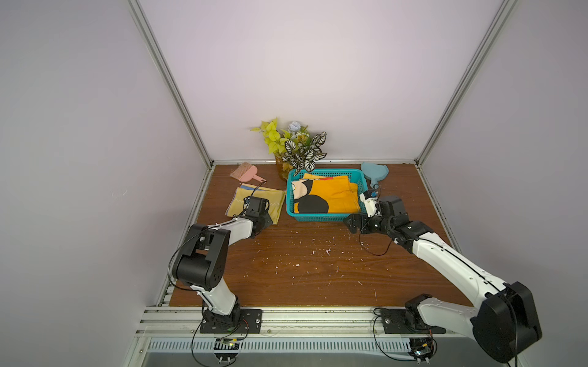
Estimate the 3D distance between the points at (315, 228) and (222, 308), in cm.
48.8
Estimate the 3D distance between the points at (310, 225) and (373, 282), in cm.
32.8
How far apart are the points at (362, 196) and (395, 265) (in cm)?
33.1
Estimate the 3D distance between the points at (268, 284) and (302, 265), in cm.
14.4
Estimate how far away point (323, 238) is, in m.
0.943
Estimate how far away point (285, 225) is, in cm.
98.3
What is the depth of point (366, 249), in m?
0.914
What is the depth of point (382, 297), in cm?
79.6
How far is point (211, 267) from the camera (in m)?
0.472
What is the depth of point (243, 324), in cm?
74.3
